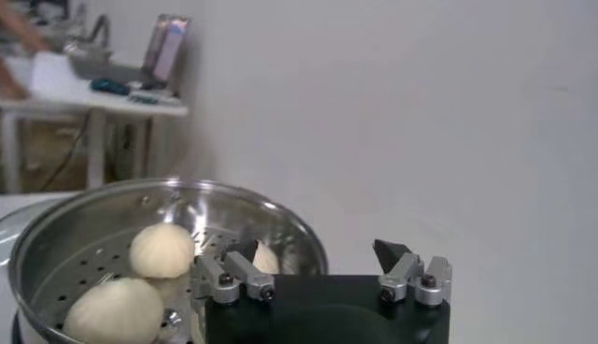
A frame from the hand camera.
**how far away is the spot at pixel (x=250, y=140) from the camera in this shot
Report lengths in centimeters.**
83.5cm.

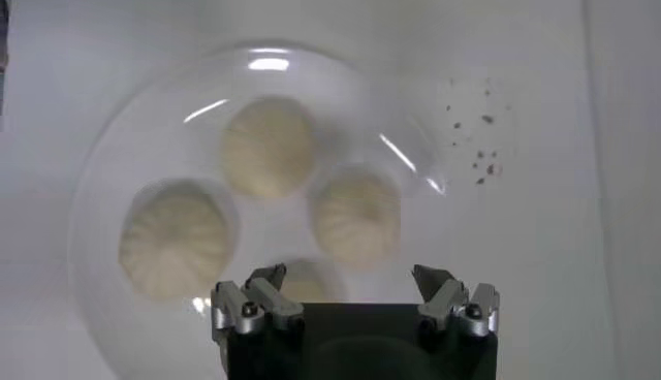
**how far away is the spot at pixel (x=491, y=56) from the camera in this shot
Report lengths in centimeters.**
35.0cm.

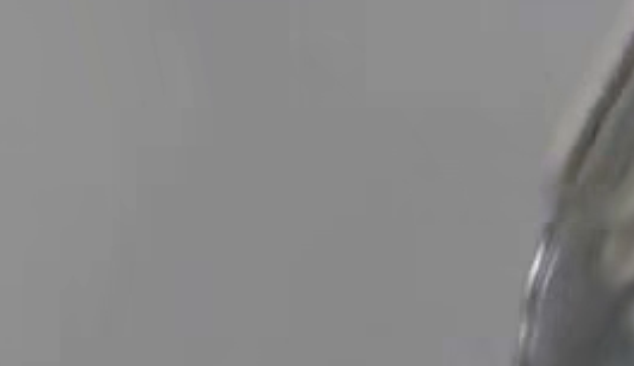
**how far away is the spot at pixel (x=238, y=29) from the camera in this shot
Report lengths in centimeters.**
57.1cm.

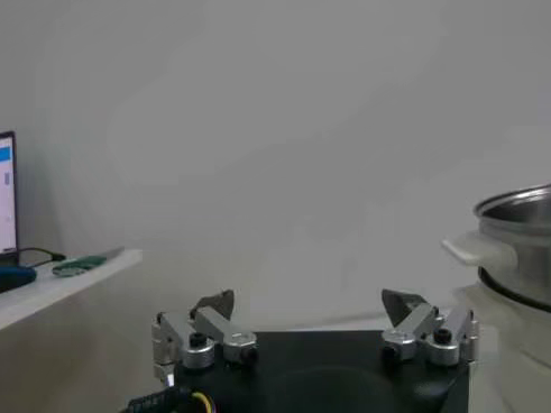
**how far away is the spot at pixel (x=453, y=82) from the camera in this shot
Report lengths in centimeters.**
61.4cm.

